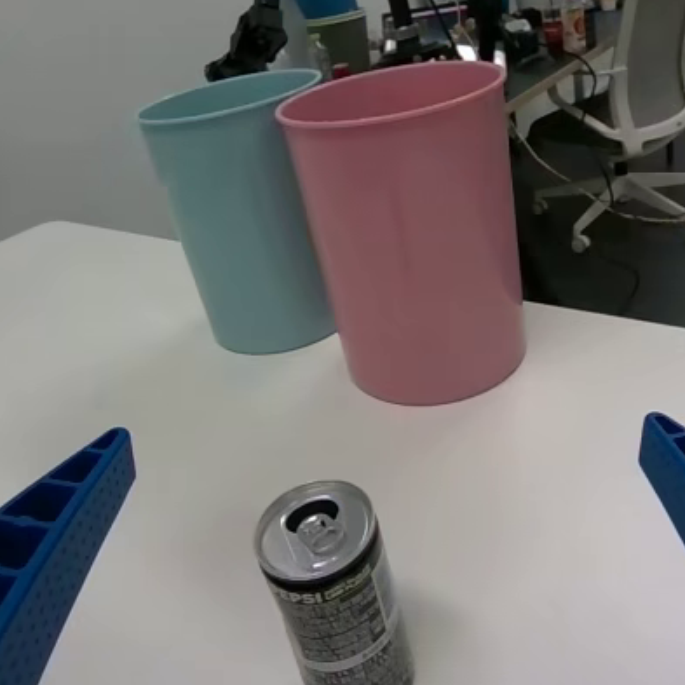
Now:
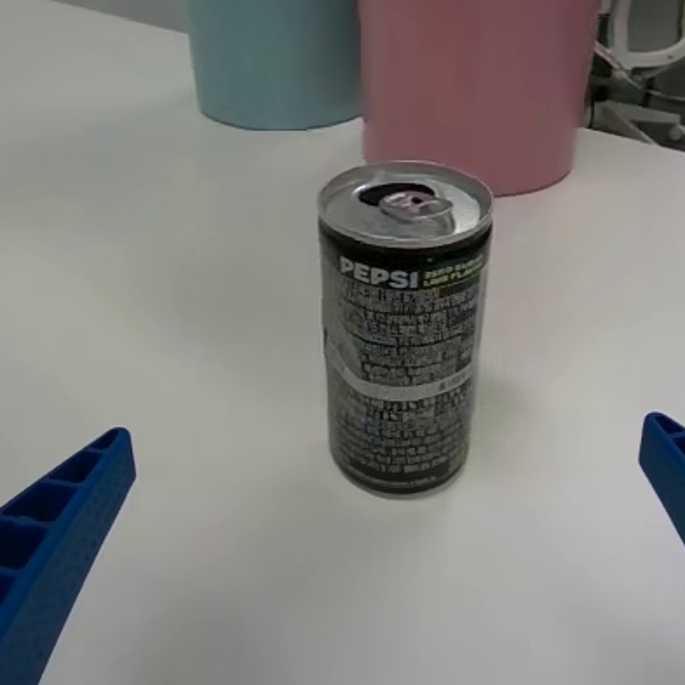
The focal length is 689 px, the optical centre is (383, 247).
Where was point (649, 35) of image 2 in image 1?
[652, 108]
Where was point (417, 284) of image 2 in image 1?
[321, 600]
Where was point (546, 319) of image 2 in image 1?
[487, 535]
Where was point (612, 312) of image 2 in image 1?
[542, 519]
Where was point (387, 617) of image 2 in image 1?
out of view
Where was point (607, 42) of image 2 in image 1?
[612, 123]
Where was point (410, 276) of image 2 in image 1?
[315, 596]
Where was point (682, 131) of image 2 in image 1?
out of view
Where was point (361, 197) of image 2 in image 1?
[286, 524]
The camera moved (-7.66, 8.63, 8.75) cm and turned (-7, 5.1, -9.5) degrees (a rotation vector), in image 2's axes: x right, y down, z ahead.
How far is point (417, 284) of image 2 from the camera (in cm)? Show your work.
In image 1: (321, 600)
Lens distortion: small
Corrected for the turn = (321, 600) rotated by (7, -5.1, 9.5) degrees = (215, 485)
Shift in x = 215 − 417 = -202 px
Pixels from centre = 215 − 383 = -168 px
Depth = (focal length × move right − pixels from centre × move ahead) ÷ shift = (689 × (-7.66) − (-168) × 8.75) ÷ (-202) = (-5277.74 − (-1470)) ÷ (-202) = -3807.74 ÷ (-202) = 18.9 cm
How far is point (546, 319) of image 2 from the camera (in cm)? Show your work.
In image 1: (487, 535)
Lens distortion: small
Corrected for the turn = (487, 535) rotated by (7, -5.1, 9.5) degrees = (382, 447)
Shift in x = 382 − 546 = -164 px
Pixels from centre = 382 − 383 = -1 px
Depth = (focal length × move right − pixels from centre × move ahead) ÷ shift = (689 × (-7.66) − (-1) × 8.75) ÷ (-164) = (-5277.74 − (-8.75)) ÷ (-164) = -5268.99 ÷ (-164) = 32.1 cm
